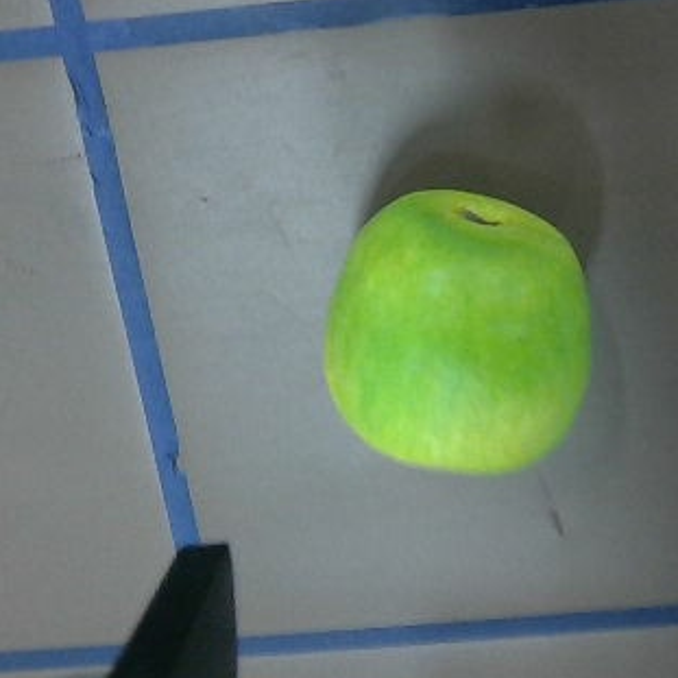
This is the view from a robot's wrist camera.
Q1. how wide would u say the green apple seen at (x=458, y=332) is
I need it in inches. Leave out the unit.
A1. 3.0

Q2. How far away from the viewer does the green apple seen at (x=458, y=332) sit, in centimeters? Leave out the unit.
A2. 27.1

